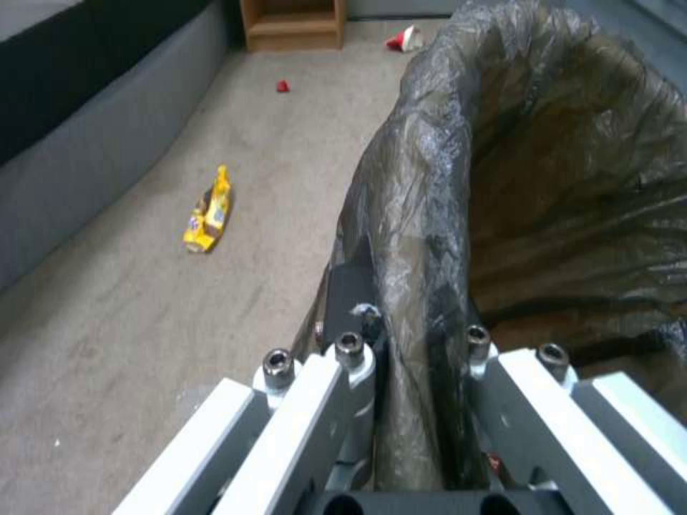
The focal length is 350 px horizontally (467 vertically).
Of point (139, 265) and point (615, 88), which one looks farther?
point (139, 265)

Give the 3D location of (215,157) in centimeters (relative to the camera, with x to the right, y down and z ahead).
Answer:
(-34.6, -21.0, 94.5)

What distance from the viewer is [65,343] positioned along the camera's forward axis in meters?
0.584

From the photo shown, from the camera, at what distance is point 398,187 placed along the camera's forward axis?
0.117 m

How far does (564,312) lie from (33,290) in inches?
33.78

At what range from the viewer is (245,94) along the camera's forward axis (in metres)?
1.193

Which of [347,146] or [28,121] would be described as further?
[347,146]

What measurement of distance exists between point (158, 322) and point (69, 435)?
16.6cm

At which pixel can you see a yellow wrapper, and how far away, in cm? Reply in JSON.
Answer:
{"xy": [207, 214], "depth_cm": 72.8}

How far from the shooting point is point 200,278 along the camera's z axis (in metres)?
0.660

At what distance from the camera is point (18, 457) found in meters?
0.473

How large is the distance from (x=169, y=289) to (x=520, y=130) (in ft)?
2.067

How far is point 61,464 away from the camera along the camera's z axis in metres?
0.464

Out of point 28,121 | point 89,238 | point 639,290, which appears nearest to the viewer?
point 639,290

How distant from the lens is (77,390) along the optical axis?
20.78 inches

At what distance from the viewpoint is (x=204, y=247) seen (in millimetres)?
694

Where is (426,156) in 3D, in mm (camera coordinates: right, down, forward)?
(27, -26, 116)

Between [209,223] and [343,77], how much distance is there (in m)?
0.727
